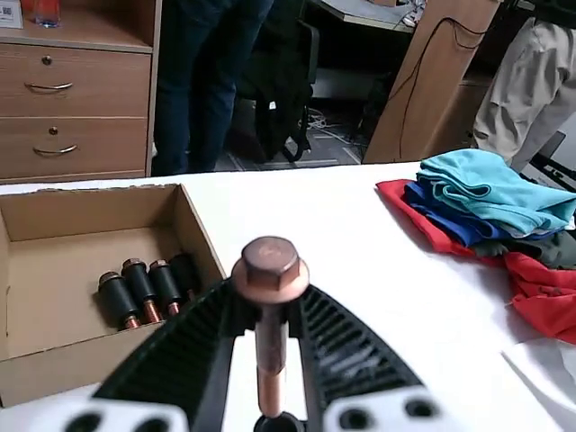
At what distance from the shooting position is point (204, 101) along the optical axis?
155.1 cm

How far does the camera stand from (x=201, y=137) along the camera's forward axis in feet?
5.480

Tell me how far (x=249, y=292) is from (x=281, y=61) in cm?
186.0

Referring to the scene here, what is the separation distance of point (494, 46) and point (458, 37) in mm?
226

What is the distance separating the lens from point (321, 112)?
265.3 cm

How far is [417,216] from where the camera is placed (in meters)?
0.511

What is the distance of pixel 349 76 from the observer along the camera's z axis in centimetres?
258.7

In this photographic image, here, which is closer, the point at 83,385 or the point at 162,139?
the point at 83,385

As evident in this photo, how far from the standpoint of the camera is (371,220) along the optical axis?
0.519 metres

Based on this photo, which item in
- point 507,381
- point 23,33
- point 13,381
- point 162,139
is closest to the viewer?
point 13,381

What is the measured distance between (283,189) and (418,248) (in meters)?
0.184

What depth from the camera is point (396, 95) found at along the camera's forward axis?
6.446ft

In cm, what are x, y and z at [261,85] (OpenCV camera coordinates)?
(-11.7, -56.6, 177.0)

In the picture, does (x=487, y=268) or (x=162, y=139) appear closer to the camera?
(x=487, y=268)

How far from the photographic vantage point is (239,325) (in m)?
0.116

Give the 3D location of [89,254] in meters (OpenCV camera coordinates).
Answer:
(-0.180, 0.035, 0.370)

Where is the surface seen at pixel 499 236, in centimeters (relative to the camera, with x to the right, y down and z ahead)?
(23.9, 2.4, 46.1)

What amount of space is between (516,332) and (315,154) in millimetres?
1815

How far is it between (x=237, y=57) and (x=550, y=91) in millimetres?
1132

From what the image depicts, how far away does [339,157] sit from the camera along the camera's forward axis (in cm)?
220.4

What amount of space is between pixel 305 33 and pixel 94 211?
1708mm

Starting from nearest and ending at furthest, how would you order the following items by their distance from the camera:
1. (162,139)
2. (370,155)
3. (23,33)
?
1. (23,33)
2. (162,139)
3. (370,155)

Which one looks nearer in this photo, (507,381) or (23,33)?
(507,381)
